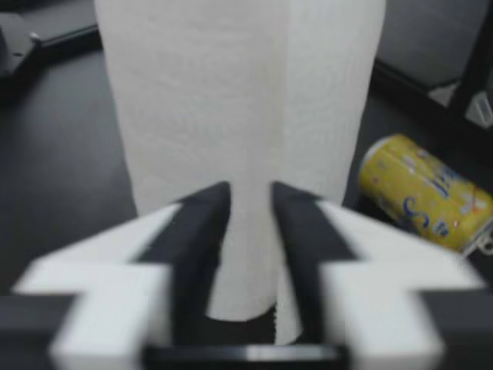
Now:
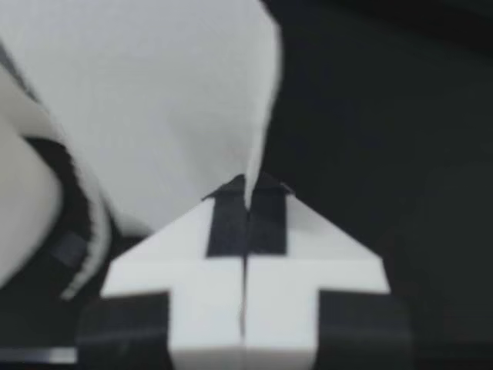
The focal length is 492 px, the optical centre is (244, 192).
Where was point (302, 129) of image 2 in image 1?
out of view
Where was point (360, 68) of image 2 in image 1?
out of view
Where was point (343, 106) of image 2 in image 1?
out of view
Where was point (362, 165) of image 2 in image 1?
out of view
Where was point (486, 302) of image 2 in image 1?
out of view
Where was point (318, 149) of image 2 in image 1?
out of view
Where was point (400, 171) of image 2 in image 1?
out of view
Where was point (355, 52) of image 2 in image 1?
out of view
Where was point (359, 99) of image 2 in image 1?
out of view
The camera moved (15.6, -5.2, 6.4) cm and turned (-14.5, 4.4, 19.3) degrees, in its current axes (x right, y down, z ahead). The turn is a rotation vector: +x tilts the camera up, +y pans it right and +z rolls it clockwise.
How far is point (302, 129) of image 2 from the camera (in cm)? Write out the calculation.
Same point in image 1: out of view, so can't triangulate
Estimated depth ≈ 36.7 cm
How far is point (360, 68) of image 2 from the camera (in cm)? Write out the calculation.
Same point in image 1: out of view, so can't triangulate
Estimated depth ≈ 39.1 cm
